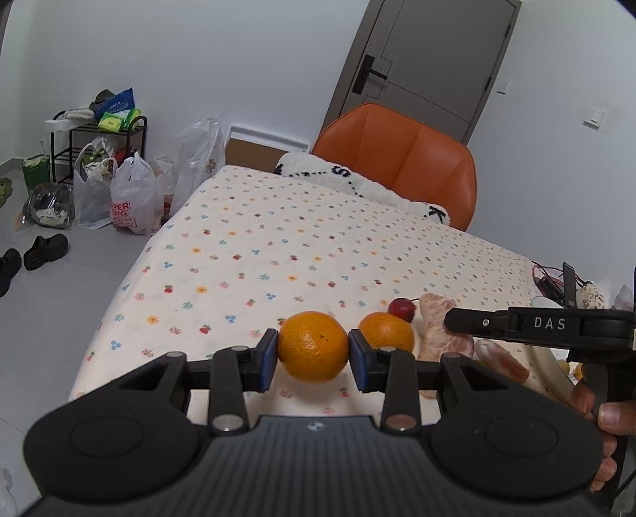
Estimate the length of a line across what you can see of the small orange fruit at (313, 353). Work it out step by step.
Actual span ≈ 3.6 cm
Edge pixels: (313, 311), (313, 382)
Span in pixels = 382 - 311 = 71 px
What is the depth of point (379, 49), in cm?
125.3
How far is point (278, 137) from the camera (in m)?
1.540
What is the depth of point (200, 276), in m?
0.225
